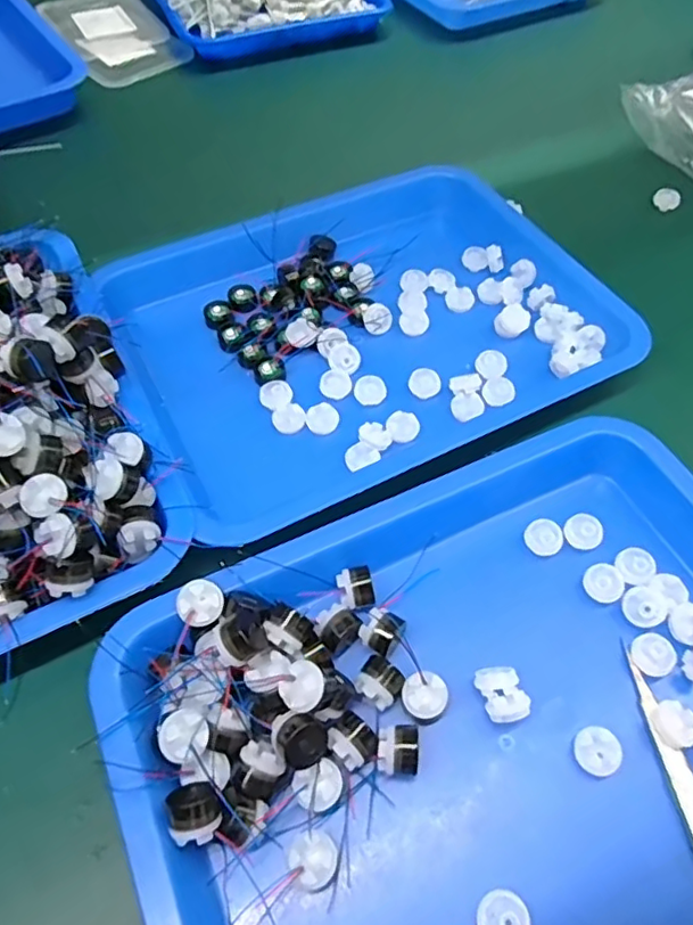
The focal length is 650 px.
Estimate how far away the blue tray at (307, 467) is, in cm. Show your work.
Edge pixels: (190, 500), (644, 321)
Physical size ~ 34.7 cm
Size in the image = sqrt((644 - 190)**2 + (500 - 321)**2) = 488 px
Depth = focal length * physical size / size in the image = 650 * 34.7 / 488 = 46.2 cm
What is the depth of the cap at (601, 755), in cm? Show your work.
Edge pixels: (598, 725), (598, 778)
Physical size ~ 2.5 cm
Size in the image = 778 - 725 = 53 px
Depth = focal length * physical size / size in the image = 650 * 2.5 / 53 = 30.7 cm
